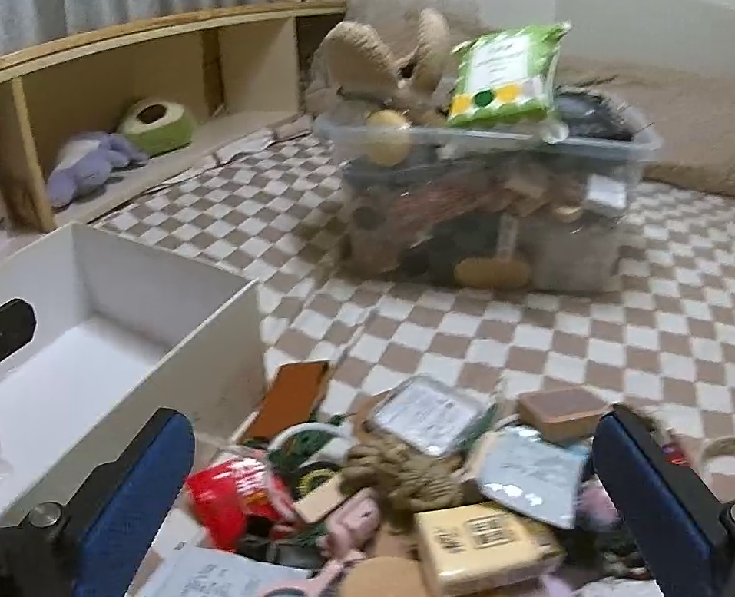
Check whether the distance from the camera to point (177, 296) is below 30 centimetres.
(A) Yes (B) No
(B) No

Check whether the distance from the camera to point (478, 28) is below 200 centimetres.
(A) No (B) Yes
(B) Yes

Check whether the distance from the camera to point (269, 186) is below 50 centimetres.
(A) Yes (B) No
(B) No

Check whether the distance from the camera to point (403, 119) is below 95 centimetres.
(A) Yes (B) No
(A) Yes

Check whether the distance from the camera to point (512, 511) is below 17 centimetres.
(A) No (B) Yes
(A) No

